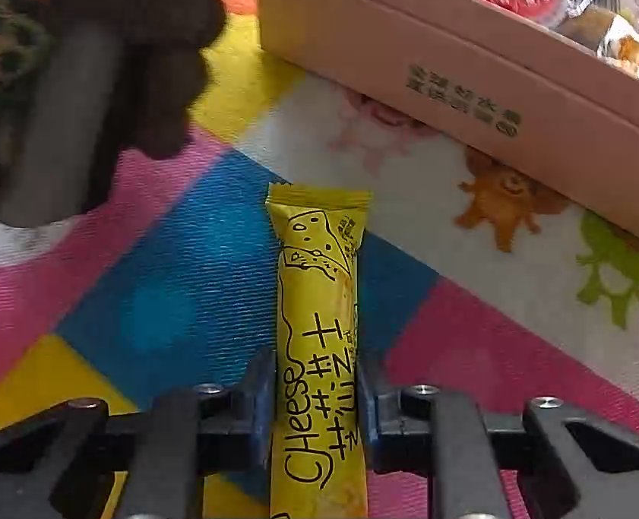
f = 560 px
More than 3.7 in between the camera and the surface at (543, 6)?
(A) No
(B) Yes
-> (B) Yes
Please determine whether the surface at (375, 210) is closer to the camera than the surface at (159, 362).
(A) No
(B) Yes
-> (A) No
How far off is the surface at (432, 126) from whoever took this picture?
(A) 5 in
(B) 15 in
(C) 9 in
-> (C) 9 in
